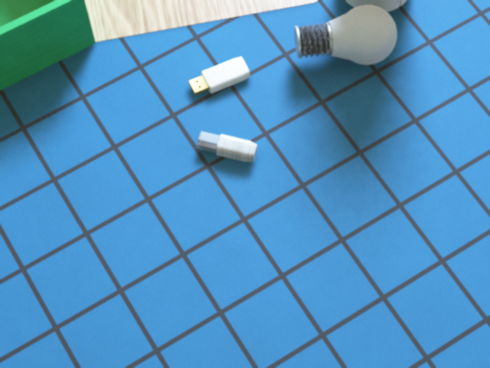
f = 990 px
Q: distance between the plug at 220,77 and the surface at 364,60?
11.0 cm
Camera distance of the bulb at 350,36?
74.1 cm
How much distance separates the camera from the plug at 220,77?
75.9 cm
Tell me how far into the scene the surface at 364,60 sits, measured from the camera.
75.0 cm
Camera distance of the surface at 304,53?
75.7 cm
